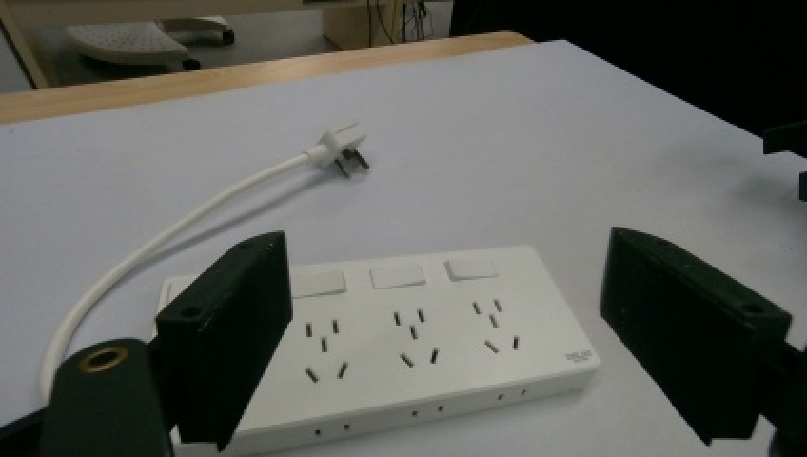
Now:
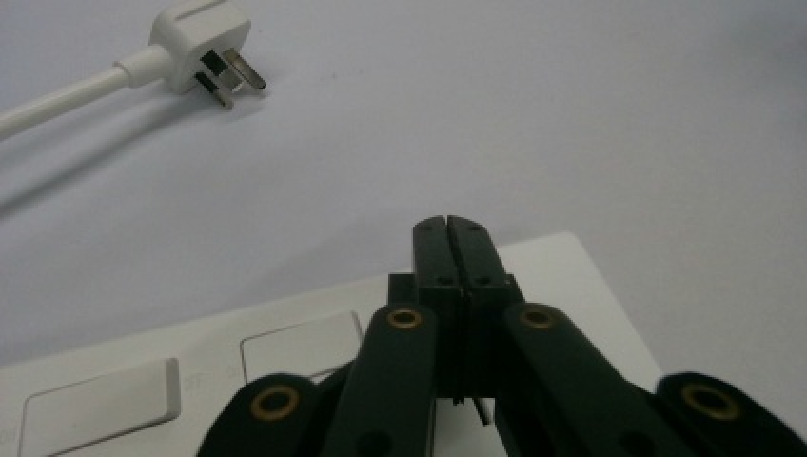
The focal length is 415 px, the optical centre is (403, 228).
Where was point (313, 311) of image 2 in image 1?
[400, 262]
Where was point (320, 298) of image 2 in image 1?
[404, 258]
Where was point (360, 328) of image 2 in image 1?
[422, 271]
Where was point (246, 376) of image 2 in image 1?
[373, 281]
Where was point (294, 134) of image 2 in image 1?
[384, 193]
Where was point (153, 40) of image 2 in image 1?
[320, 142]
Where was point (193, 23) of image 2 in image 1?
[342, 135]
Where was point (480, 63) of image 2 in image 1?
[493, 162]
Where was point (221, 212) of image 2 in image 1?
[347, 227]
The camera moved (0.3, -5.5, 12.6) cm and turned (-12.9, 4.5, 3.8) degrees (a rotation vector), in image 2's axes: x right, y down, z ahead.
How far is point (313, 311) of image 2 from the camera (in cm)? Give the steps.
Same point in image 1: (400, 262)
Lens distortion: small
Without the rotation = (400, 262) rotated by (12.9, -4.5, -3.8) degrees = (366, 169)
Parallax in y = 169 - 311 = -142 px
Pixels from centre = 169 - 228 = -59 px
Depth = (focal length * move down - pixels from centre * move ahead) / parallax = (415 * (-5.5) - (-59) * 12.6) / (-142) = (-2282.5 - (-743.4)) / (-142) = -1539.1 / (-142) = 10.8 cm
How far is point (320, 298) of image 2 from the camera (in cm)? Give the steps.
Same point in image 1: (404, 258)
Lens distortion: small
Without the rotation = (404, 258) rotated by (12.9, -4.5, -3.8) degrees = (370, 165)
Parallax in y = 165 - 298 = -133 px
Pixels from centre = 165 - 228 = -63 px
Depth = (focal length * move down - pixels from centre * move ahead) / parallax = (415 * (-5.5) - (-63) * 12.6) / (-133) = (-2282.5 - (-793.8)) / (-133) = -1488.7 / (-133) = 11.2 cm
